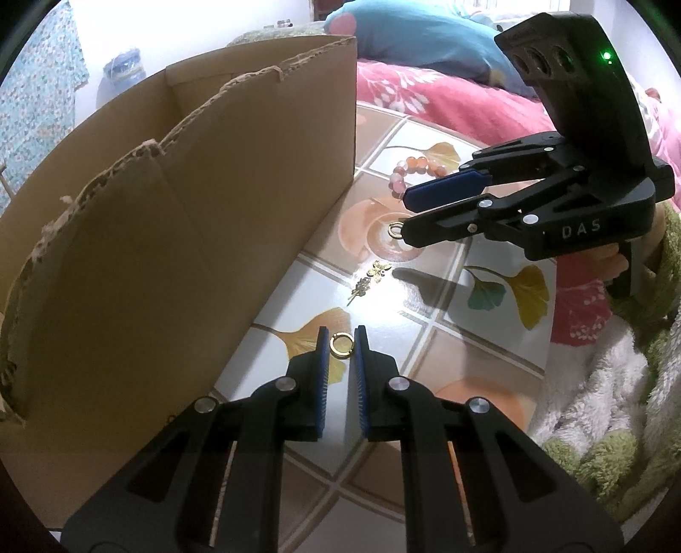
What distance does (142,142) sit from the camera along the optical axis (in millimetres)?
183

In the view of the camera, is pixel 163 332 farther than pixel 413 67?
No

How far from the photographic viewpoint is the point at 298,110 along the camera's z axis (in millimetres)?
96

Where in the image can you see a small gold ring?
[341,346]

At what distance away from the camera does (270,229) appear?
0.383ft

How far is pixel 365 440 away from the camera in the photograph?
10.1cm

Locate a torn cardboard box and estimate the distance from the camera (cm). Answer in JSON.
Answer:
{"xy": [191, 213], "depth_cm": 6.8}

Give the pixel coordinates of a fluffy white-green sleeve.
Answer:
(617, 404)

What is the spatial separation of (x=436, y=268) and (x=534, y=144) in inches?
4.41

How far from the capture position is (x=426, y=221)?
0.129 metres

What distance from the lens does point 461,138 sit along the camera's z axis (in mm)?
220

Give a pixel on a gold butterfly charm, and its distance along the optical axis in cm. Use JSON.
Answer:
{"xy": [379, 269], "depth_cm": 15.2}

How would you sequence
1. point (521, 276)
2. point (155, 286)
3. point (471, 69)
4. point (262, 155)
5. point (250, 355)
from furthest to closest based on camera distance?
point (471, 69), point (521, 276), point (250, 355), point (262, 155), point (155, 286)

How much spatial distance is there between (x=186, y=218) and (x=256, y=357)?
8.3cm

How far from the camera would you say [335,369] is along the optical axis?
120 mm

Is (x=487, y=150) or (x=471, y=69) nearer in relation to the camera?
(x=487, y=150)

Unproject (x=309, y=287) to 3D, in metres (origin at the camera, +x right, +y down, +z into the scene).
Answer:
(-0.019, 0.009, 0.146)

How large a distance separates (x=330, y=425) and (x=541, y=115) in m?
0.452

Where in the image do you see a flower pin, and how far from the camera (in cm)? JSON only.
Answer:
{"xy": [360, 287], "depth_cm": 14.6}

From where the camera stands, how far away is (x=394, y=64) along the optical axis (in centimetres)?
34.4

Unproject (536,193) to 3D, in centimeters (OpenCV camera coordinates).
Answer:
(8.8, -3.5, 9.1)

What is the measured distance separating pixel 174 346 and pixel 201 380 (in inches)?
1.31
